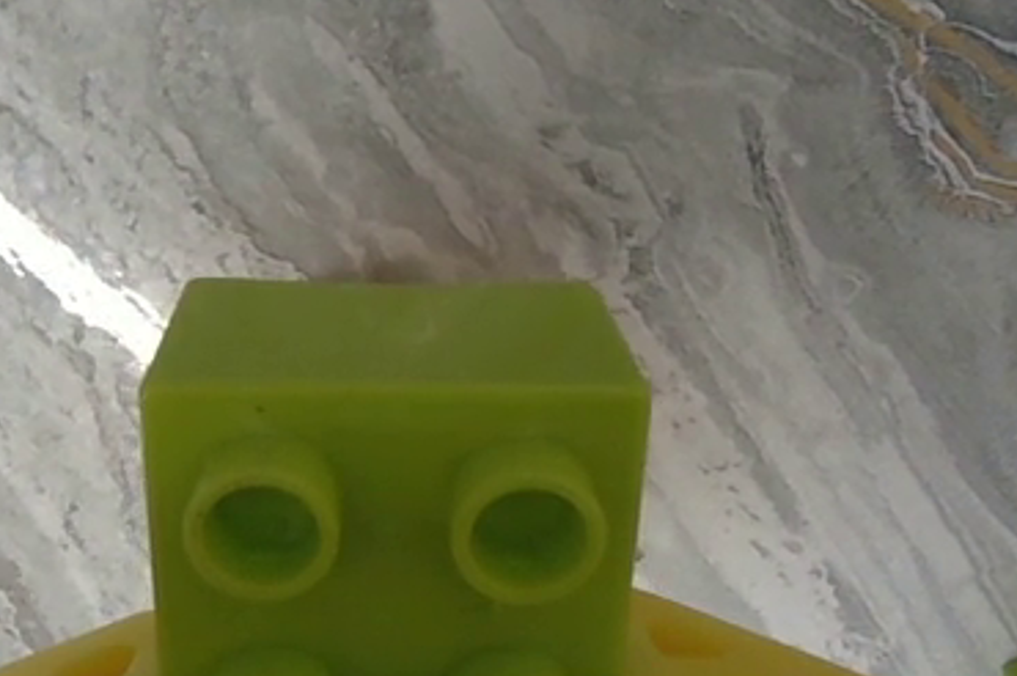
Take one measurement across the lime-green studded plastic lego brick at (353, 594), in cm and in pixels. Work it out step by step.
Physical size ≈ 3.0 cm
Edges: (158, 594), (628, 594)
Size in pixels = 628 - 158 = 470 px
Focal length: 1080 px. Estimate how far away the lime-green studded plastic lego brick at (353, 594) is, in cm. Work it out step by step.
Distance = focal length × physical size / size in pixels = 1080 × 3.0 / 470 = 6.9 cm
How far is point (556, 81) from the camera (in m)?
0.121
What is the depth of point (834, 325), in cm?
12.8
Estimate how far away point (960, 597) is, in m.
0.139
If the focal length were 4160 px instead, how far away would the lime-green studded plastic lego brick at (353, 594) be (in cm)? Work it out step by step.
Distance = focal length × physical size / size in pixels = 4160 × 3.0 / 470 = 26.6 cm
